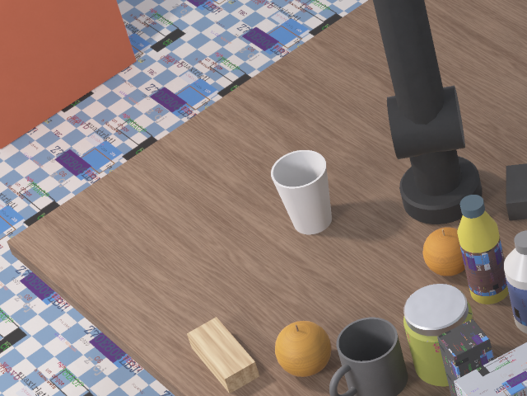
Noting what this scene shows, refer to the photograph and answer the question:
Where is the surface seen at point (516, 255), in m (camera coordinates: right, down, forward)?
(0.316, 0.071, 2.750)

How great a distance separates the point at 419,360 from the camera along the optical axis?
2.76 m

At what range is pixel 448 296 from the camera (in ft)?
8.99

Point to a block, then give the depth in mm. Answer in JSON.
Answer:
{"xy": [223, 355], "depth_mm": 2865}

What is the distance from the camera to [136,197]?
3.18 metres

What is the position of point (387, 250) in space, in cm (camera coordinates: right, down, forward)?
(16.8, 7.1, 298.3)

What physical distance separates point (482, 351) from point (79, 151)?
1839 mm

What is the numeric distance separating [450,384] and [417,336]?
12.2cm

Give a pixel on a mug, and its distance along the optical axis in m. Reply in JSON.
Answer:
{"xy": [370, 360], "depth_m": 2.834}

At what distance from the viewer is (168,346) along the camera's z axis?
2939 millimetres

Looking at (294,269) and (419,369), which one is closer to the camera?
(419,369)

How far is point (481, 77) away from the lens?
3.21m

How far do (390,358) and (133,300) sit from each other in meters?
0.44

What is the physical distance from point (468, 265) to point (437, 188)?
18.1cm

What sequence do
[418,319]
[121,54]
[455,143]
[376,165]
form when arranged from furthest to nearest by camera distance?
[121,54] → [376,165] → [455,143] → [418,319]

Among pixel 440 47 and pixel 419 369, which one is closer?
pixel 419 369

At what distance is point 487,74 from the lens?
3208 mm

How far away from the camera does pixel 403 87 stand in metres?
2.86

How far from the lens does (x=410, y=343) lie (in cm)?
275.3
